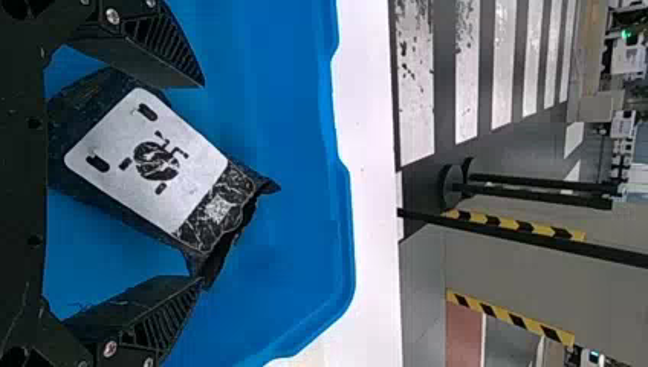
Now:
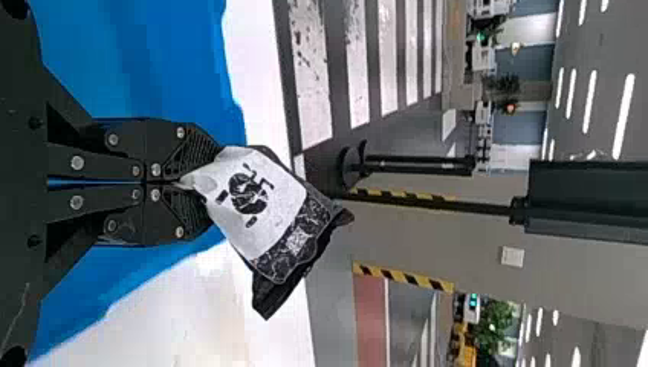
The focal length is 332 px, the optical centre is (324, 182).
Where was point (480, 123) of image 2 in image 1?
[617, 136]
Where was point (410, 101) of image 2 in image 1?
[527, 113]
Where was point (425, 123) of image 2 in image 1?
[543, 137]
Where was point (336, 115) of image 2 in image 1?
[440, 130]
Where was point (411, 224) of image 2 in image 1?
[523, 257]
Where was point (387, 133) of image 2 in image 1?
[496, 150]
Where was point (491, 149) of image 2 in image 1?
[631, 168]
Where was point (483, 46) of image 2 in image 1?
[630, 45]
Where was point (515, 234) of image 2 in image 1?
out of view
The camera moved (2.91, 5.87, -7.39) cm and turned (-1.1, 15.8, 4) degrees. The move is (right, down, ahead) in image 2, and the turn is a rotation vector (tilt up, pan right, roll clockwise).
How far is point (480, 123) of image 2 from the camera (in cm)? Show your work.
Match in image 1: (617, 136)
Lens distortion: small
With the camera's turn undone = (617, 136) rotated by (1.1, -15.8, -4) degrees = (481, 124)
Parallax in x = 481 - 480 = 1 px, too small to triangulate
Depth ~ 1022.0 cm
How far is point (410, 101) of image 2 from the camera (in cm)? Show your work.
Match in image 1: (527, 113)
Lens distortion: small
With the camera's turn undone = (527, 113) rotated by (1.1, -15.8, -4) degrees = (413, 105)
Parallax in y = 105 - 101 = 4 px, too small to triangulate
Depth ~ 404.3 cm
